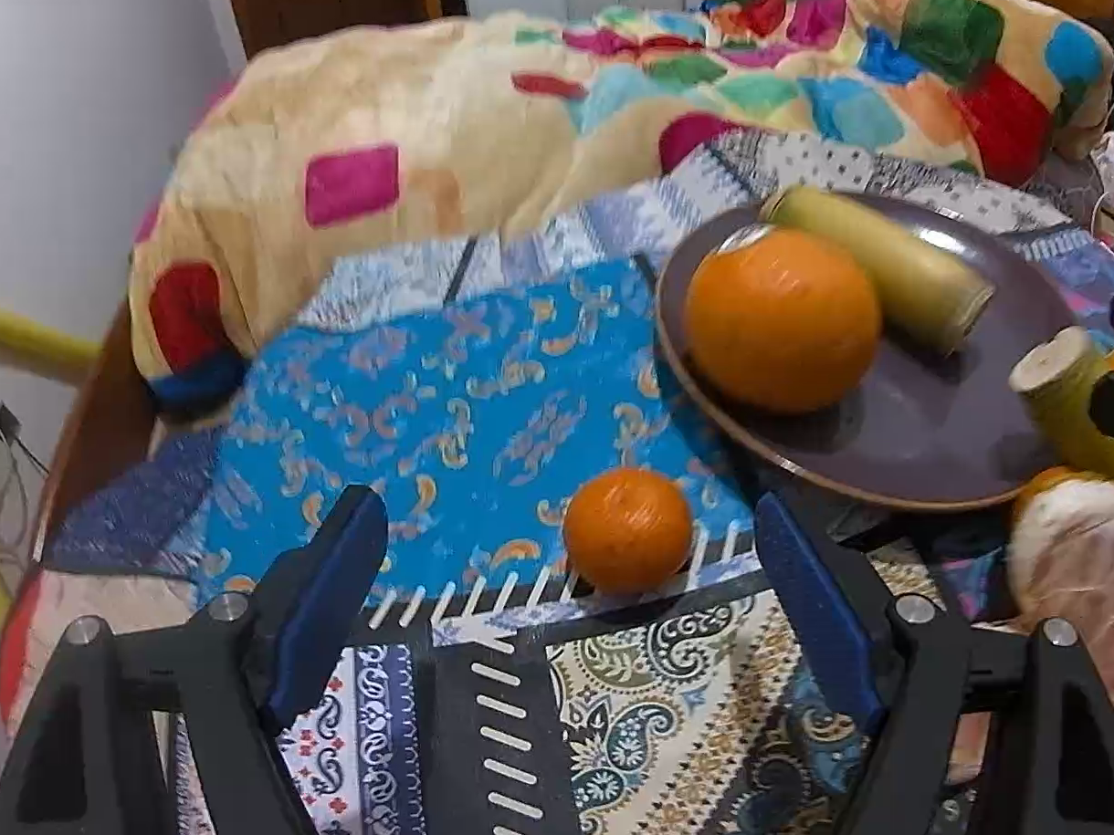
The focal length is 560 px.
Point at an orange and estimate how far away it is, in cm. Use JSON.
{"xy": [626, 524], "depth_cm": 14.2}
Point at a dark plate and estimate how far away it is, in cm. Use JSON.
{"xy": [931, 433], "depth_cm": 16.8}
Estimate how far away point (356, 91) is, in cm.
54.5
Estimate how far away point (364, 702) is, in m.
0.132
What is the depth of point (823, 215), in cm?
22.0
